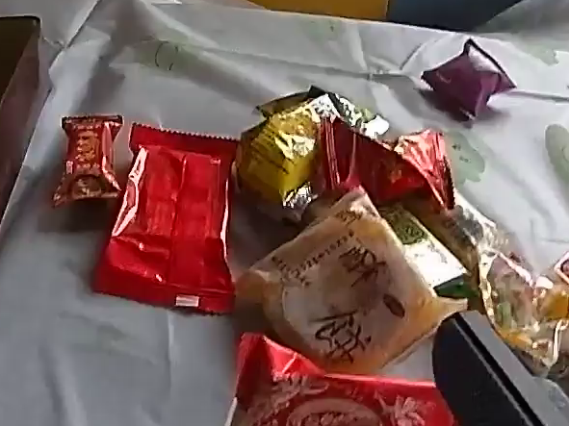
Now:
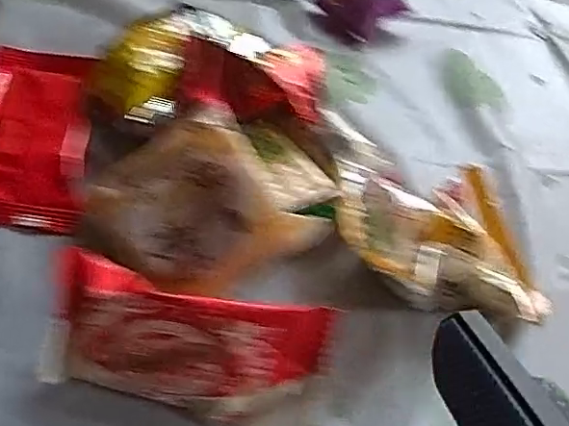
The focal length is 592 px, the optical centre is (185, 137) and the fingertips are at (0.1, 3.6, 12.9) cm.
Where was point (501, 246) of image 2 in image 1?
out of view
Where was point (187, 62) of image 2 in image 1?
[325, 147]
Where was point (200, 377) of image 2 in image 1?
out of view
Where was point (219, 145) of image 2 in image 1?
[370, 233]
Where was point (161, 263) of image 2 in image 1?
[321, 345]
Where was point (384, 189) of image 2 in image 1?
[513, 270]
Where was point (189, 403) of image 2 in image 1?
out of view
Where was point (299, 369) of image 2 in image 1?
out of view
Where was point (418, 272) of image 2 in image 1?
[544, 346]
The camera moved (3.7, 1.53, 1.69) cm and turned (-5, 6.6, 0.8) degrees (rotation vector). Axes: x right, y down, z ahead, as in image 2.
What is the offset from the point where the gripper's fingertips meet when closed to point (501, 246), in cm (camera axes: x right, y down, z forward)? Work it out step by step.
Same point in image 1: out of view, so can't triangulate
Depth ≈ 23.2 cm
Right of the camera ≈ 14.0 cm
Down from the camera ≈ 4.8 cm
Offset = (right, down, depth) - fingertips = (14.0, 4.8, 23.2) - (0.1, 3.6, 12.9) = (13.9, 1.2, 10.3) cm
Between the fingers? no
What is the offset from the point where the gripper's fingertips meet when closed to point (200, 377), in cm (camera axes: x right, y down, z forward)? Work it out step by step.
Same point in image 1: out of view, so can't triangulate
Depth ≈ 17.6 cm
Right of the camera ≈ 0.5 cm
Down from the camera ≈ 7.6 cm
Offset = (right, down, depth) - fingertips = (0.5, 7.6, 17.6) - (0.1, 3.6, 12.9) = (0.4, 4.0, 4.7) cm
Between the fingers? no
